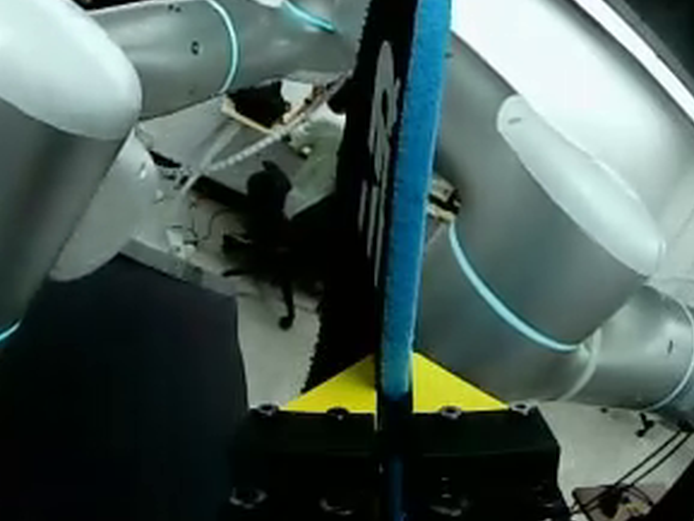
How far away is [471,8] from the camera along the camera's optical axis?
9.959 feet

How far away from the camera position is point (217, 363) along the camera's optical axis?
830mm

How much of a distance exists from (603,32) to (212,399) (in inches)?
155.45

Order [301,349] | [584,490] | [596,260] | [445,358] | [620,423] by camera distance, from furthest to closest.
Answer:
1. [620,423]
2. [301,349]
3. [584,490]
4. [445,358]
5. [596,260]

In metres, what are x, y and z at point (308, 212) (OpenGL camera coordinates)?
(-0.179, 0.221, -2.355)

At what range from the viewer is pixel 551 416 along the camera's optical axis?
3075 mm

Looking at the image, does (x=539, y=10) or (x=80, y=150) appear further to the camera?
(x=539, y=10)

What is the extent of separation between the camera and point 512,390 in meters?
0.322

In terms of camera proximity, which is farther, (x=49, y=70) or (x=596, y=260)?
(x=596, y=260)

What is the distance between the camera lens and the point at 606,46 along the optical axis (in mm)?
3402

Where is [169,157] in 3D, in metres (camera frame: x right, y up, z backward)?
(-1.144, 0.619, -3.056)

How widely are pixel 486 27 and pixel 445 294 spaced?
335.9 centimetres

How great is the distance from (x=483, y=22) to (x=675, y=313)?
325.3 centimetres

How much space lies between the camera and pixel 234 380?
817 mm

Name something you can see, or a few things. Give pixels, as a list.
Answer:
- insole [399, 178]

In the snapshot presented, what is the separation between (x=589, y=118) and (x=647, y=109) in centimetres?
71.5

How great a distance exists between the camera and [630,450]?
3087 mm

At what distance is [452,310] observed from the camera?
308mm
